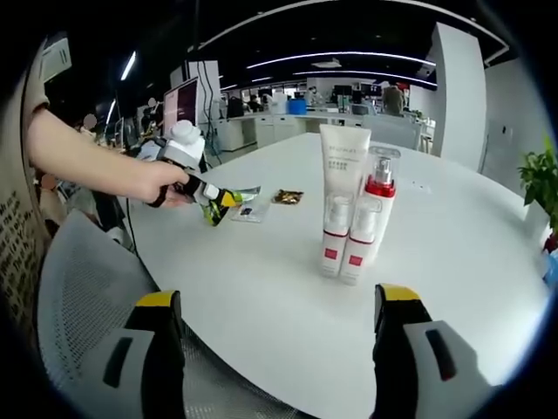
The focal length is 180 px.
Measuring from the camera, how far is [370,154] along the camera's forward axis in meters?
0.183

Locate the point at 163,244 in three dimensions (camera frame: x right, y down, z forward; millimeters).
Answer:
(-233, 74, 318)

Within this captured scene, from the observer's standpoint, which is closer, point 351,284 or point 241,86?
point 351,284

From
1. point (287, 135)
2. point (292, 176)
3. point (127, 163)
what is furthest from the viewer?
point (287, 135)

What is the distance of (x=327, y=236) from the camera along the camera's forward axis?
201mm

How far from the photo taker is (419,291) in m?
0.184

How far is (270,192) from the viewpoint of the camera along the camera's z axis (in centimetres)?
46.3

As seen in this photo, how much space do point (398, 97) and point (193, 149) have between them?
11.752ft

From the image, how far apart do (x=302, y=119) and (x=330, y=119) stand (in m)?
0.428

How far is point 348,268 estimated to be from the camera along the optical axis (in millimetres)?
206

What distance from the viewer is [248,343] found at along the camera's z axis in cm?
16.5

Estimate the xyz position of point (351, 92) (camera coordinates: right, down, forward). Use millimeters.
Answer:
(1969, -3080, 3901)

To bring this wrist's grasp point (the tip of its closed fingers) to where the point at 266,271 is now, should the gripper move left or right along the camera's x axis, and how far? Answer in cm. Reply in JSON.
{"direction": "left", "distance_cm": 2.8}

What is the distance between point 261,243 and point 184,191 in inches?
6.43

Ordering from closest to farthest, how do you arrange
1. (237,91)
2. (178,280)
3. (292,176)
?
(178,280), (292,176), (237,91)

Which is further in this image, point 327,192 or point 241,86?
point 241,86

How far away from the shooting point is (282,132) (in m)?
2.628

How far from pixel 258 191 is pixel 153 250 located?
289 millimetres

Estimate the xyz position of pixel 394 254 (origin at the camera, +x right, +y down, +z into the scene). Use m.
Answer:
(0.192, 0.075, 0.252)

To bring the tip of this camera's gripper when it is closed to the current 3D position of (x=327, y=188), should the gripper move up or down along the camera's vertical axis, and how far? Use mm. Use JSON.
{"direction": "up", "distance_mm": 81}

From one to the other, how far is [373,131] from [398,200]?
886mm

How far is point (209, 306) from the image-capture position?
8.17 inches

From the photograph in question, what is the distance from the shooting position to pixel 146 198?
0.222 meters

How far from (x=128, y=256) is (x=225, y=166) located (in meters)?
0.497

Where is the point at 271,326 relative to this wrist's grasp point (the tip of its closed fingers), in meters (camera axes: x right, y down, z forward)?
(-0.019, 0.083, 0.056)

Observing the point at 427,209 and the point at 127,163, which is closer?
the point at 127,163

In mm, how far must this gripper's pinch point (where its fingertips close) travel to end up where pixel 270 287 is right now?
119
